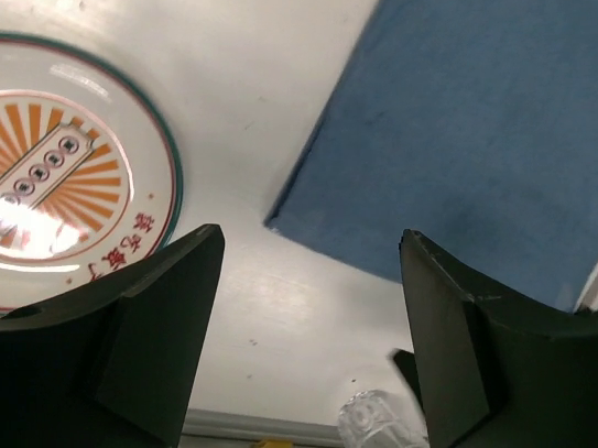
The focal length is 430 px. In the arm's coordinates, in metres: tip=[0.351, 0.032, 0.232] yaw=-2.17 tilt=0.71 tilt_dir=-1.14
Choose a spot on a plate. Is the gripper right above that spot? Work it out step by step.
Plate: pixel (77, 170)
Where the gripper would land: (207, 134)
Error right in the picture ≈ -0.094 m
Error up in the picture ≈ -0.020 m
Picture right, in the arm's axes = (cos(yaw), sin(yaw)) = (cos(-2.17), sin(-2.17)) = (-0.564, -0.826)
Picture up, in the arm's axes = (-sin(yaw), cos(yaw)) = (0.826, -0.564)
Move = error right × picture right + error up × picture up = -0.094 × (-0.564, -0.826) + (-0.020) × (0.826, -0.564) = (0.036, 0.089) m
Target = tip + move = (0.351, 0.032) + (0.036, 0.089) = (0.387, 0.121) m
Length of the move = √(0.036² + 0.089²) = 0.096 m
Lined up (within 0.02 m)? 0.096 ≥ 0.02, so no
